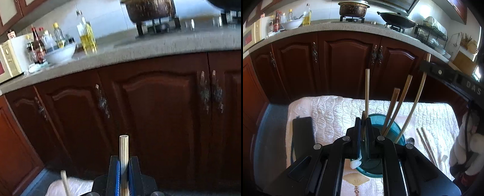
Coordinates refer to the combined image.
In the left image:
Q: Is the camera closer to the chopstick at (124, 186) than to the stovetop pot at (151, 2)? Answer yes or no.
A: Yes
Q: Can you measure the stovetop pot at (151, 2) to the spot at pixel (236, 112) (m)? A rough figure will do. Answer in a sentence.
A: Measured point to point, the stovetop pot at (151, 2) and the spot at pixel (236, 112) are 0.52 meters apart.
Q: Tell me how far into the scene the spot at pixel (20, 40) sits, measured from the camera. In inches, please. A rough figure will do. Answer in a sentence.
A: The spot at pixel (20, 40) has a depth from the camera of 44 inches.
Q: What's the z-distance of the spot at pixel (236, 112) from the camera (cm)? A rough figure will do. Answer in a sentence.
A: From where the picture was taken, the spot at pixel (236, 112) is about 51 centimeters away.
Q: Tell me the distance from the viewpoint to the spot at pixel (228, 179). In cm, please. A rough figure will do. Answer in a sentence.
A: The spot at pixel (228, 179) has a depth from the camera of 64 centimeters.
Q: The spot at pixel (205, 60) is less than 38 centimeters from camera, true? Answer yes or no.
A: No
